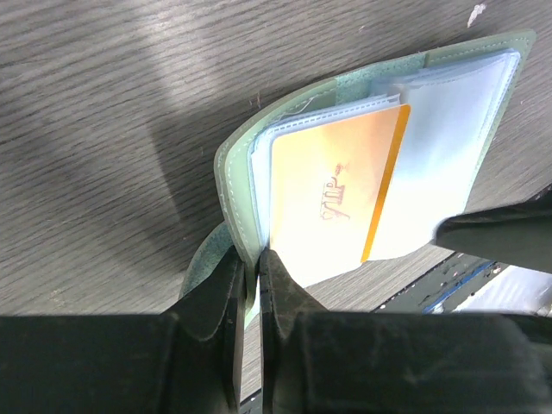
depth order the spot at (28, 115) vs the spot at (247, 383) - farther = spot at (247, 383)
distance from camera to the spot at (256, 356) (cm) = 21.6
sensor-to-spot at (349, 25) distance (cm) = 12.3
